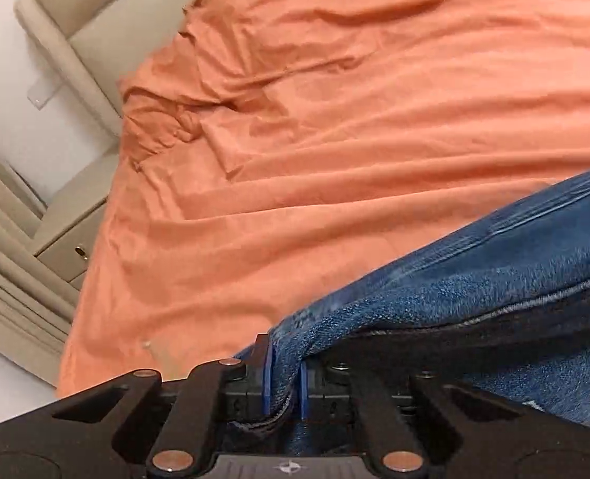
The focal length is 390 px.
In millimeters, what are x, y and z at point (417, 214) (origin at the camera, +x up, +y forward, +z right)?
(22, 326, 106)

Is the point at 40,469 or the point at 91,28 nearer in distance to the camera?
the point at 40,469

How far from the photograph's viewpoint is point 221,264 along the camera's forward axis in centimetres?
38.8

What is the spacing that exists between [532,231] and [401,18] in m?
0.501

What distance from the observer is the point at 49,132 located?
3.760 feet

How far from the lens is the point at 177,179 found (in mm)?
596

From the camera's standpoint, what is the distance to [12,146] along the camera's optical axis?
3.740 ft

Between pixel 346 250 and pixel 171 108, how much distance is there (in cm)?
56.8

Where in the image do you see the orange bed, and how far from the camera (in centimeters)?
(392, 124), 42.7 centimeters

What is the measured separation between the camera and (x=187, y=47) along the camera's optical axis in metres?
0.736

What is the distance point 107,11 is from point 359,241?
0.987 metres

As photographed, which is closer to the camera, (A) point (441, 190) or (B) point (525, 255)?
(B) point (525, 255)

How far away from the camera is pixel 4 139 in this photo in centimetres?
111.3

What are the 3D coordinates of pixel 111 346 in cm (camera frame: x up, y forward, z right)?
(-12.5, 41.1, -21.6)

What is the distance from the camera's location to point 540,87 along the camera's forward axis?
1.152 ft

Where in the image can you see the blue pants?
[524, 291]

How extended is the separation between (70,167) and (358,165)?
4.112 ft

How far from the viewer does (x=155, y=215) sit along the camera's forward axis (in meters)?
0.536

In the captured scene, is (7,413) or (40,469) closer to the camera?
(40,469)
